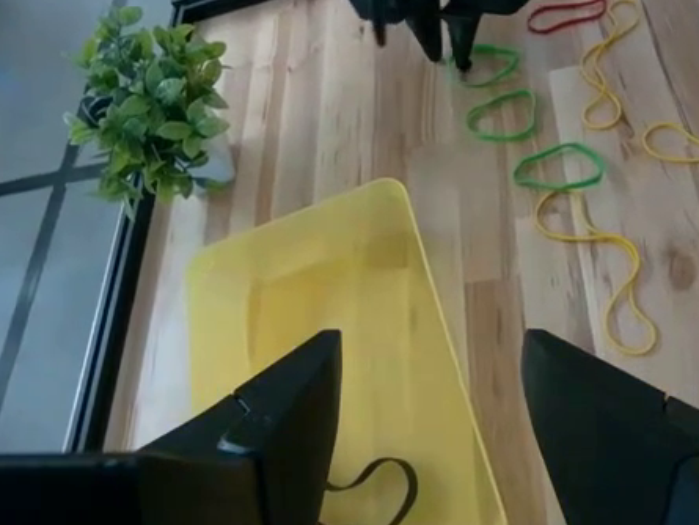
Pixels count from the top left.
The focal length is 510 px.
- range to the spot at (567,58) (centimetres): 43.7
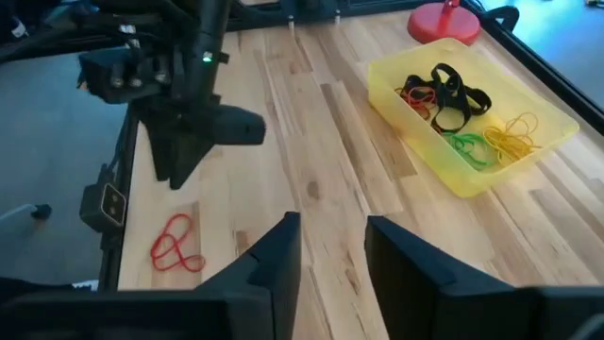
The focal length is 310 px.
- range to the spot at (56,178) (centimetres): 151.2
